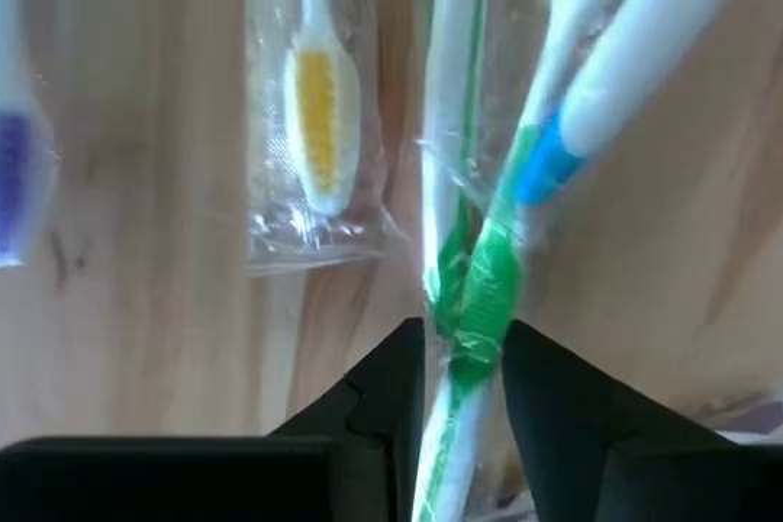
Input: Which direction along the image's vertical axis must the gripper shift to point at the green-and-white wrapped toothbrush located at [474, 296]?
Output: up
